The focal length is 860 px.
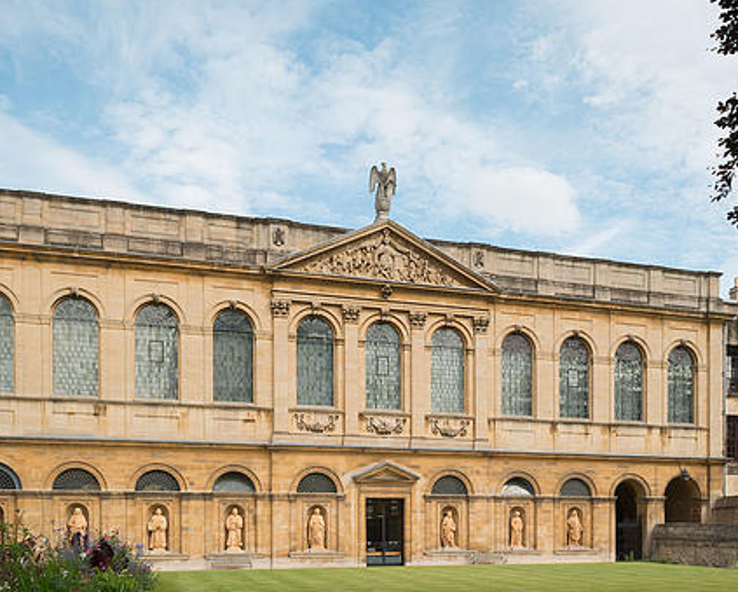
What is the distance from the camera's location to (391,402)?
116 feet

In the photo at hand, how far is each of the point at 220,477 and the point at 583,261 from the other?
18.9m

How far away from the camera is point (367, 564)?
33710 millimetres

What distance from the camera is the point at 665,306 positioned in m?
40.1

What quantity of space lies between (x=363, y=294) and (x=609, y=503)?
14670 mm

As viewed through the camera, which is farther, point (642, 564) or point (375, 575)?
point (642, 564)

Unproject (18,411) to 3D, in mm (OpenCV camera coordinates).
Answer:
(-12220, 4020, 30114)

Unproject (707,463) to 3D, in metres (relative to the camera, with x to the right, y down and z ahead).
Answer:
(15.78, 7.81, 39.87)

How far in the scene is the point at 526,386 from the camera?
37761mm

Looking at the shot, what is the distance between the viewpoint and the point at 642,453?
39043 mm

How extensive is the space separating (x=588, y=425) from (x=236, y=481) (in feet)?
52.0

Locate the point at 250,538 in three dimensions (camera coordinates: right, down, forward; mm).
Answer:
(-4453, 9113, 32256)

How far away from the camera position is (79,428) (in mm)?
30813

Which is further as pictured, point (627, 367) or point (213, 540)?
point (627, 367)

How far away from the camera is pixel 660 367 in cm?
3973

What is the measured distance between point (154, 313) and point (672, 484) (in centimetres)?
2572

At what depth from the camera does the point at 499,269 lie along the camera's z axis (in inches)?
1497

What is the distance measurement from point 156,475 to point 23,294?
8.05 metres

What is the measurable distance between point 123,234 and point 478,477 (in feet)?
56.9

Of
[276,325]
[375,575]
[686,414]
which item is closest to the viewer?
[375,575]

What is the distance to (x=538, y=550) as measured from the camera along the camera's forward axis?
3653 centimetres

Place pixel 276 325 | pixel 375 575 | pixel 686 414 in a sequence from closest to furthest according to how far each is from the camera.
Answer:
pixel 375 575
pixel 276 325
pixel 686 414

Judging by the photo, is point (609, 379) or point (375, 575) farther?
point (609, 379)
